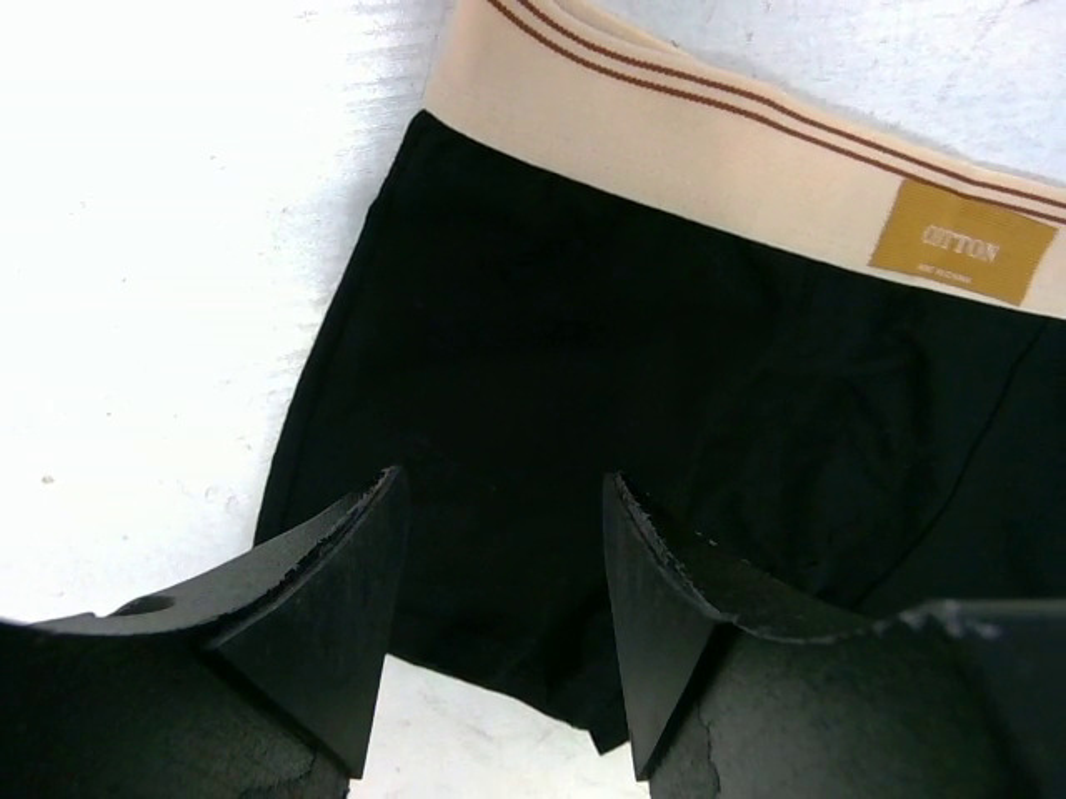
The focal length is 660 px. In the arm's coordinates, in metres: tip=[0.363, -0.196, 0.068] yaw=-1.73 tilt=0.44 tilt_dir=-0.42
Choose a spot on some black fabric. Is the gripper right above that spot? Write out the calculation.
Black fabric: at (535, 333)
Where the gripper would land: (494, 385)
Error right in the image: about 0.012 m
Error up in the image: about 0.016 m
Image right, in the arm's axes = (cos(yaw), sin(yaw)) = (cos(-1.73), sin(-1.73)) = (-0.159, -0.987)
Image up, in the arm's axes = (-sin(yaw), cos(yaw)) = (0.987, -0.159)
Move = error right * image right + error up * image up = 0.012 * (-0.159, -0.987) + 0.016 * (0.987, -0.159) = (0.014, -0.014) m
New position = tip + move = (0.363, -0.196) + (0.014, -0.014) = (0.377, -0.210) m
Distance to move = sqrt(0.014^2 + (-0.014)^2) = 0.01980 m
Lined up (within 0.02 m)? 0.01980 < 0.02, so yes
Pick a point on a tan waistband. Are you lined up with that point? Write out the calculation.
Tan waistband: at (557, 84)
Where the gripper would land: (494, 385)
Error right in the image: about 0.016 m
Error up in the image: about 0.082 m
Image right, in the arm's axes = (cos(yaw), sin(yaw)) = (cos(-1.73), sin(-1.73)) = (-0.159, -0.987)
Image up, in the arm's axes = (-sin(yaw), cos(yaw)) = (0.987, -0.159)
Move = error right * image right + error up * image up = 0.016 * (-0.159, -0.987) + 0.082 * (0.987, -0.159) = (0.078, -0.029) m
New position = tip + move = (0.363, -0.196) + (0.078, -0.029) = (0.441, -0.225) m
Distance to move = sqrt(0.078^2 + (-0.029)^2) = 0.083 m
Lined up (within 0.02 m)? 0.083 >= 0.02, so no
